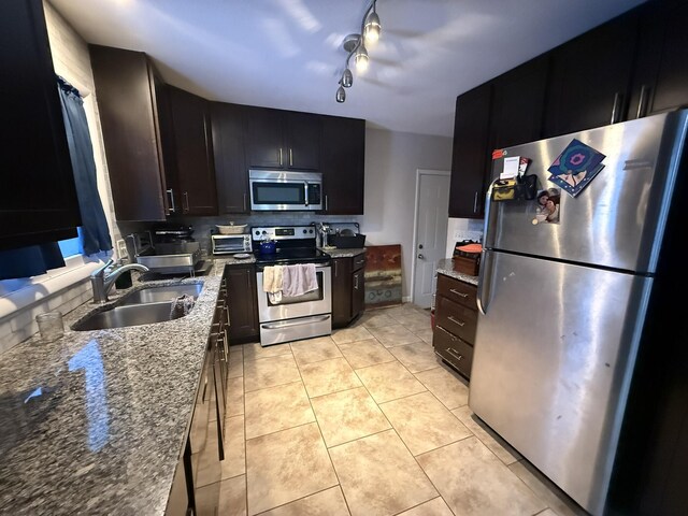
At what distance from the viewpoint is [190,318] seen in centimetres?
128

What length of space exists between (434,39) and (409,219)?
96.1 inches

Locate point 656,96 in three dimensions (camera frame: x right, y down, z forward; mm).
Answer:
(1480, -767, 1252)

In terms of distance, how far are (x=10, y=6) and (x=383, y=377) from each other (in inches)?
102

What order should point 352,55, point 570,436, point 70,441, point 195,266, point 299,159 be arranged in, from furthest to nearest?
point 299,159, point 195,266, point 352,55, point 570,436, point 70,441

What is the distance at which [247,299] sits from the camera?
2701 millimetres

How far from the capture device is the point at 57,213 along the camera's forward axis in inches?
28.2

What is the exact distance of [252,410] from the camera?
1.93 metres

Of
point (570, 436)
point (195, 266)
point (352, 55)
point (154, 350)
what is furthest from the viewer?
point (195, 266)

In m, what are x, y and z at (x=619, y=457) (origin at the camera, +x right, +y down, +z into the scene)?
(1.21, 0.87, 1.16)

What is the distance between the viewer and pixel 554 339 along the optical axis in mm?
1314

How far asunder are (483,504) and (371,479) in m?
0.57

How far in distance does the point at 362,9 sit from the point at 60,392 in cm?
199

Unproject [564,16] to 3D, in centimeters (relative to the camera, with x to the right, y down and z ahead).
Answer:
(117, -128, 140)

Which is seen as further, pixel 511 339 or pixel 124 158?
pixel 124 158

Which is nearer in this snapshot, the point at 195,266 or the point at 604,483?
the point at 604,483

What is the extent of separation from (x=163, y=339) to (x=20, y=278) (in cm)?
60

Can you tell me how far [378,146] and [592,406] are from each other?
3.29 meters

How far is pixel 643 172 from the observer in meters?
0.99

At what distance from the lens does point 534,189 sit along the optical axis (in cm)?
133

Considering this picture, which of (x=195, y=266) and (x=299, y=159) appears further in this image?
(x=299, y=159)

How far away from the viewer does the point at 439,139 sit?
150 inches

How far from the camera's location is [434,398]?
6.77 ft
